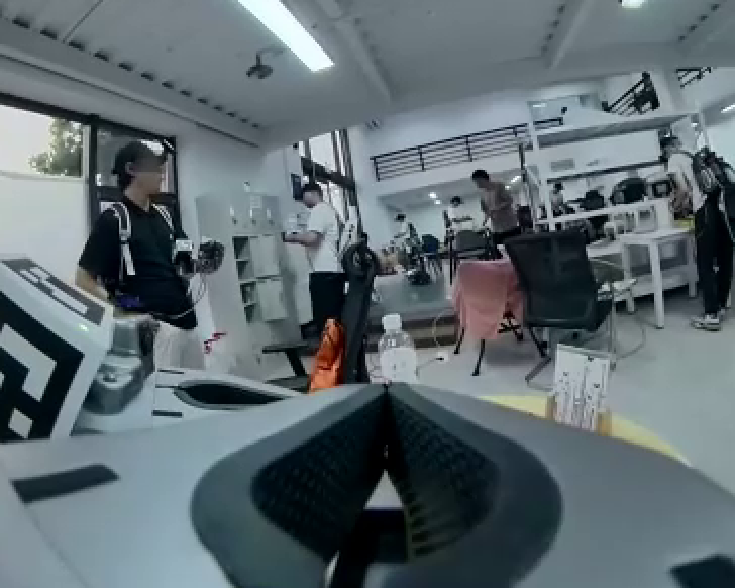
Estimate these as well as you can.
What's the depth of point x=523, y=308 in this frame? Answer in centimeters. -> 176.2 cm
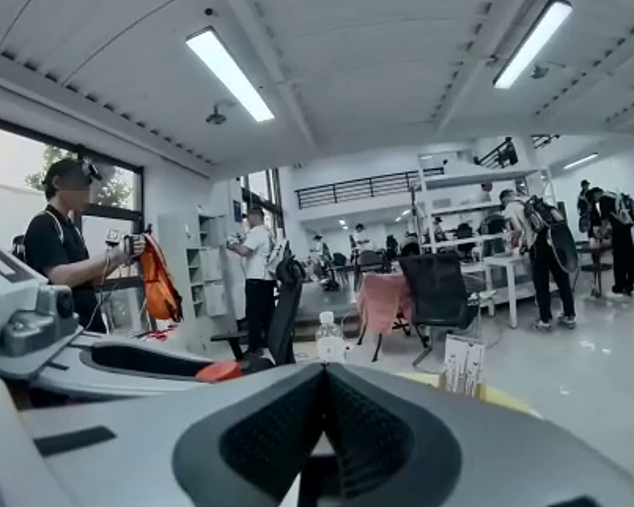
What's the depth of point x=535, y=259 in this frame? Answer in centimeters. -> 179.3 cm
